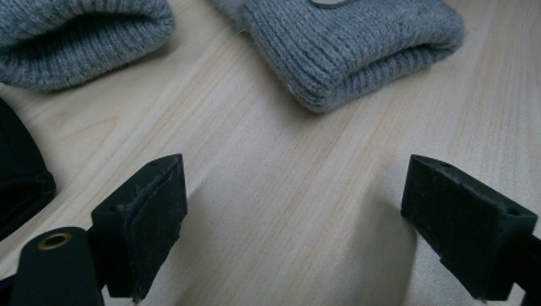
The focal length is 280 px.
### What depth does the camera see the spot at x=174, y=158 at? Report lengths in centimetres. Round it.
about 8cm

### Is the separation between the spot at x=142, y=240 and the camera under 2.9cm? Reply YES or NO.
NO

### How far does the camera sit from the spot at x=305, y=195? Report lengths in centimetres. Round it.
about 11cm

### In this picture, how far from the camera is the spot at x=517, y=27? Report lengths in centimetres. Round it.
about 15cm

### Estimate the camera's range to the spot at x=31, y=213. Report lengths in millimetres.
about 101mm

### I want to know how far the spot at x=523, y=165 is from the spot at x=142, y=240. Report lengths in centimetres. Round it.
about 15cm

